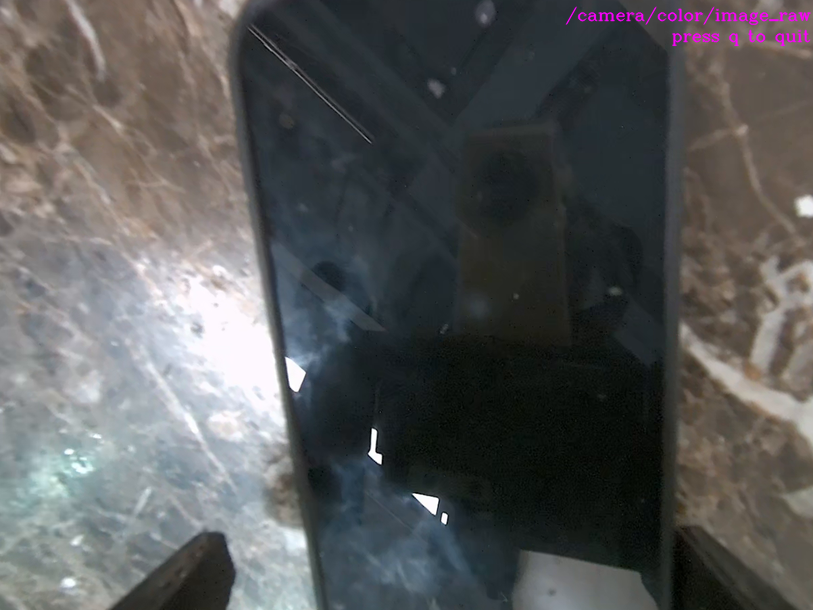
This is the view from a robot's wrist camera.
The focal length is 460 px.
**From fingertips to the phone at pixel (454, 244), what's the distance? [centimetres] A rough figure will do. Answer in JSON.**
{"estimate_cm": 6}

